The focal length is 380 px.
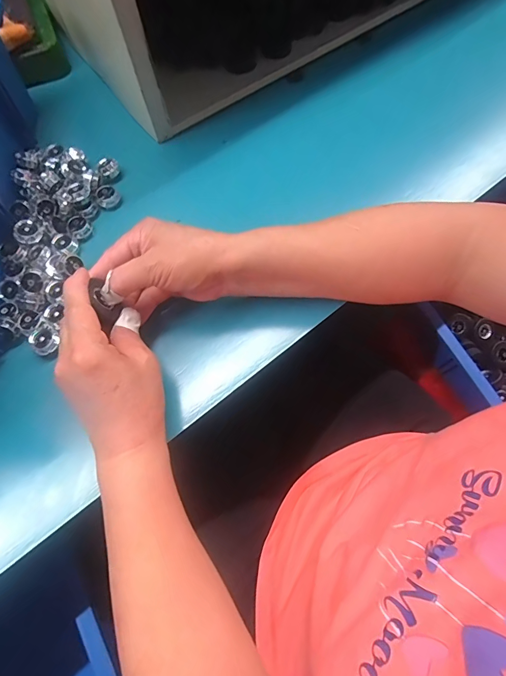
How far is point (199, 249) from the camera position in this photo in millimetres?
291

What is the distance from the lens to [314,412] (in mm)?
557

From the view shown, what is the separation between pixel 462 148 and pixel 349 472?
1.092 meters

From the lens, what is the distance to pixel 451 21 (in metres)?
0.600

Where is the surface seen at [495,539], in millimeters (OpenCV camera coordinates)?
(128, 106, 200)

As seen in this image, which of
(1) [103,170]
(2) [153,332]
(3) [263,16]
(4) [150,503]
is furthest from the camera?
(3) [263,16]

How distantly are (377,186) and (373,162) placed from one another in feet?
0.413

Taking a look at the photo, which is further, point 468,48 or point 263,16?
point 468,48

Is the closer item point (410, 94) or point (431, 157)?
point (410, 94)

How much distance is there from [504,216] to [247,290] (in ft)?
0.668

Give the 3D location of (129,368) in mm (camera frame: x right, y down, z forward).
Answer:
(-89, 22, 271)

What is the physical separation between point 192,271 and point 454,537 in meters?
0.247

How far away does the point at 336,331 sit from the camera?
0.595m

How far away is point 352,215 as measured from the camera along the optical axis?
30.4 cm

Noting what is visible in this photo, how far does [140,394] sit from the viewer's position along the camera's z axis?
0.894 feet

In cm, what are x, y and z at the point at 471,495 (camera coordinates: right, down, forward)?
(13.8, 10.0, 23.9)

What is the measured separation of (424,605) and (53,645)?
0.495 meters

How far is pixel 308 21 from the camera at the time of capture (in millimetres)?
528

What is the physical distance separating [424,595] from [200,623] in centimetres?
13.4

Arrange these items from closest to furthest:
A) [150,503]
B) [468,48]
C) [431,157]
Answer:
[150,503]
[468,48]
[431,157]

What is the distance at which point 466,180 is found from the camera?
1.271 meters

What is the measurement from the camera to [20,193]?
41.3 centimetres

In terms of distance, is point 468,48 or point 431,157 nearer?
point 468,48
